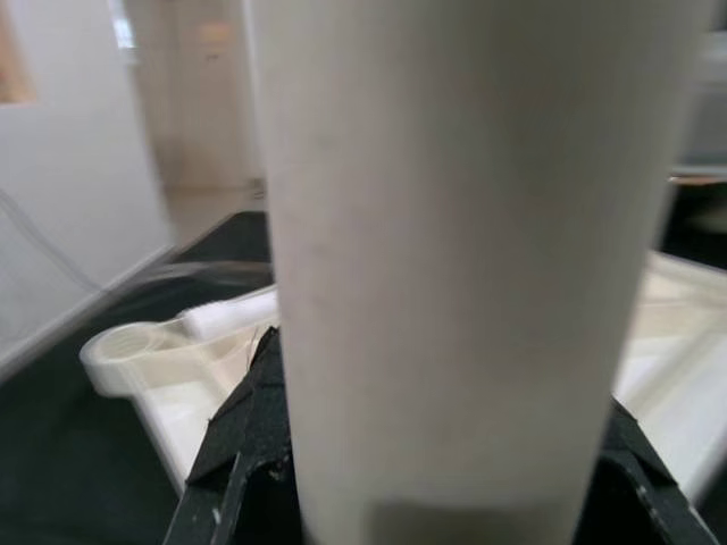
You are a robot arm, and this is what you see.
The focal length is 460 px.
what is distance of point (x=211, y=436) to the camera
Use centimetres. Somewhere near 6.6 centimetres.
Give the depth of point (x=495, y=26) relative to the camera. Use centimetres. 3.7 centimetres from the camera.
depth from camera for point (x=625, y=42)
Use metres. The depth is 0.038 metres.
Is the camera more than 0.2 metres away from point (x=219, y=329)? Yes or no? Yes
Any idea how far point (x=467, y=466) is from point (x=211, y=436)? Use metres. Looks like 0.036 metres.
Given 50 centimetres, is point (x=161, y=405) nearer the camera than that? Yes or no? Yes
